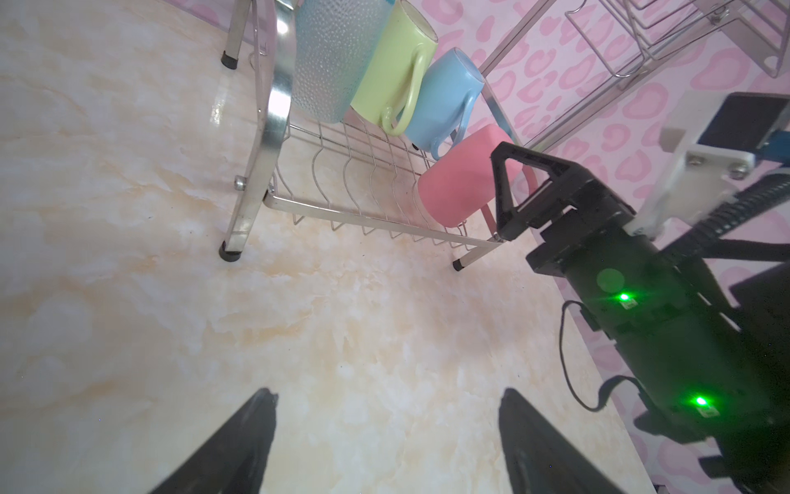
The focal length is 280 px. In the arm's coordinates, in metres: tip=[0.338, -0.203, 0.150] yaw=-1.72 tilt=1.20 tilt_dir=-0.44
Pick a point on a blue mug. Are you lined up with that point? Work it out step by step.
Blue mug: pixel (454, 81)
Where the gripper would land if lowered vertically: (255, 436)
Gap right in the image ≈ 0.102 m
Gap up in the image ≈ 0.339 m
Image right, in the arm's axes = (cos(yaw), sin(yaw)) = (cos(-1.72), sin(-1.72)) = (-0.149, -0.989)
Image up, in the arm's axes = (-sin(yaw), cos(yaw)) = (0.989, -0.149)
Move = gap right × image right + gap up × image up = 0.102 × (-0.149, -0.989) + 0.339 × (0.989, -0.149) = (0.320, -0.151) m
Goal = tip + move = (0.338, -0.203) + (0.320, -0.151) = (0.658, -0.354) m
Length of the move = √(0.320² + (-0.151)²) = 0.354 m
Lined up (within 0.02 m)? 0.354 ≥ 0.02, so no
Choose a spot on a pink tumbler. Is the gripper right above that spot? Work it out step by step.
Pink tumbler: pixel (456, 186)
Where the gripper would land if lowered vertically: (255, 436)
Gap right in the image ≈ 0.131 m
Gap up in the image ≈ 0.222 m
Image right, in the arm's axes = (cos(yaw), sin(yaw)) = (cos(-1.72), sin(-1.72)) = (-0.149, -0.989)
Image up, in the arm's axes = (-sin(yaw), cos(yaw)) = (0.989, -0.149)
Move = gap right × image right + gap up × image up = 0.131 × (-0.149, -0.989) + 0.222 × (0.989, -0.149) = (0.200, -0.163) m
Goal = tip + move = (0.338, -0.203) + (0.200, -0.163) = (0.538, -0.366) m
Length of the move = √(0.200² + (-0.163)²) = 0.258 m
Lined up (within 0.02 m)? 0.258 ≥ 0.02, so no
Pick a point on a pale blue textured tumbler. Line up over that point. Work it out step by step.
Pale blue textured tumbler: pixel (338, 26)
Where the gripper would land if lowered vertically: (255, 436)
Gap right in the image ≈ -0.043 m (as if seen from straight overhead; perspective puts the point's pixel right of the landing spot)
Gap up in the image ≈ 0.255 m
Image right, in the arm's axes = (cos(yaw), sin(yaw)) = (cos(-1.72), sin(-1.72)) = (-0.149, -0.989)
Image up, in the arm's axes = (-sin(yaw), cos(yaw)) = (0.989, -0.149)
Move = gap right × image right + gap up × image up = -0.043 × (-0.149, -0.989) + 0.255 × (0.989, -0.149) = (0.259, 0.005) m
Goal = tip + move = (0.338, -0.203) + (0.259, 0.005) = (0.597, -0.198) m
Length of the move = √(0.259² + 0.005²) = 0.259 m
Lined up already (within 0.02 m)? 0.259 ≥ 0.02, so no
